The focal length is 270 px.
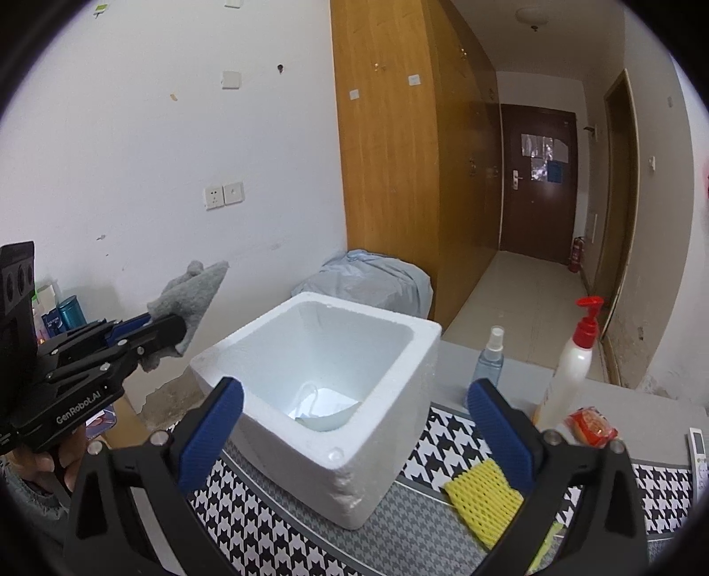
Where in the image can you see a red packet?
(592,423)

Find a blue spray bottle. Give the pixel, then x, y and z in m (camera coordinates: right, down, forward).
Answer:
[490, 359], at (0.167, 0.072, 0.300)

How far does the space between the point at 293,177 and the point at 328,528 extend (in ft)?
4.369

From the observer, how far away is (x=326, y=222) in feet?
4.820

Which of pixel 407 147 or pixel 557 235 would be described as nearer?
pixel 407 147

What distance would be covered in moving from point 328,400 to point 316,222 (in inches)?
47.49

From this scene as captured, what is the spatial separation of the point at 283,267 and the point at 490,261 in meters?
2.543

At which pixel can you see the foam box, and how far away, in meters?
(381, 426), 0.163 meters

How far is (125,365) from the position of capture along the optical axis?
11.0cm

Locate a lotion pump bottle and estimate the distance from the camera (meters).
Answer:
(572, 368), 0.208 meters

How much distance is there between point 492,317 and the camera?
1905 millimetres

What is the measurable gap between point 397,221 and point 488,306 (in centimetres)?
119.7

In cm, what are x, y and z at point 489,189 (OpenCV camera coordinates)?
(130.8, -108.3, 225.1)

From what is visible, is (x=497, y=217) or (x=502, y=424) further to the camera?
(x=497, y=217)

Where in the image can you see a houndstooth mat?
(284,532)

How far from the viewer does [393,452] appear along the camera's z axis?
20.8 cm

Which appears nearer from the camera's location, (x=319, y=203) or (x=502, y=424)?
(x=502, y=424)

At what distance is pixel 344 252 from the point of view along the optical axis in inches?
65.60

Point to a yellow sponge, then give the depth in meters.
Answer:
[485,499], 0.201 meters

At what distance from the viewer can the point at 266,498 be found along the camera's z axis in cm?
23.7

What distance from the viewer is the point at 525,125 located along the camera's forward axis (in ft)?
7.811

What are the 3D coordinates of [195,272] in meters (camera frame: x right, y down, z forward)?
(-0.119, -0.022, 0.178)

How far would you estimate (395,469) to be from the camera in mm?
241
